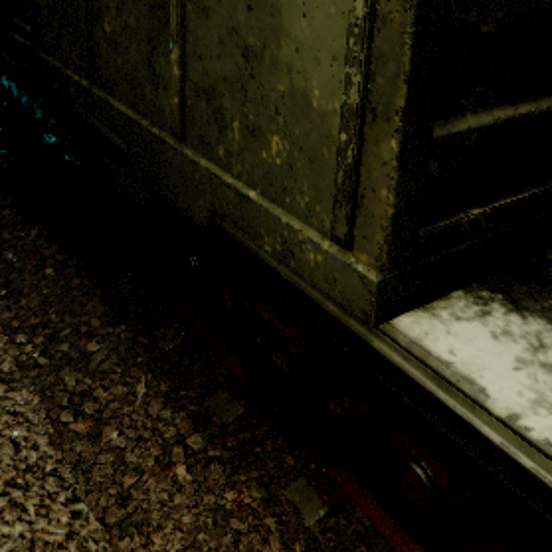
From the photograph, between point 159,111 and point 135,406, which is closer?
point 159,111

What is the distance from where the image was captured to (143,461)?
3843 millimetres

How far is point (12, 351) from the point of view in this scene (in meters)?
4.63

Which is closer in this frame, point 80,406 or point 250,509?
point 250,509

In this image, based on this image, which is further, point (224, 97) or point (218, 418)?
point (218, 418)

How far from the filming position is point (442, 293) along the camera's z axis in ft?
8.61

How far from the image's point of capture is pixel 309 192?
254 centimetres

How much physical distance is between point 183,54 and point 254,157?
2.42 ft

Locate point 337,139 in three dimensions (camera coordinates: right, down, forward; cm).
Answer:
(23, -52, 230)

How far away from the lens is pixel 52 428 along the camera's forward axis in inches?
161

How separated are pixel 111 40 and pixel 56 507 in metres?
2.66

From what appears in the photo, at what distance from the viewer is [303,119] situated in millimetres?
2431

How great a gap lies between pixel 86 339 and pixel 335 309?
8.41ft

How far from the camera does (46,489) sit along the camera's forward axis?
371 cm

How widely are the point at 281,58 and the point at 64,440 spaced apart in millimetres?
2716

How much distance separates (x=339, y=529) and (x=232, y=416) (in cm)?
90

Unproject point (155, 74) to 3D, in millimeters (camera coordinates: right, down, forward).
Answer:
(-684, -1145, 3408)

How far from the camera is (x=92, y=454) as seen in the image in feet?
12.9

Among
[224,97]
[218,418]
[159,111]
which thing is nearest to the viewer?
[224,97]

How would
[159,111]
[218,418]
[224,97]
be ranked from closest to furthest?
[224,97] < [159,111] < [218,418]

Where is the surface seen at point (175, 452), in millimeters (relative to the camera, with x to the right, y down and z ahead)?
(-575, 940, 3879)

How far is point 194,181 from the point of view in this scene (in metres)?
3.29

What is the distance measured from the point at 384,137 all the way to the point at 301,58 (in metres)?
0.52
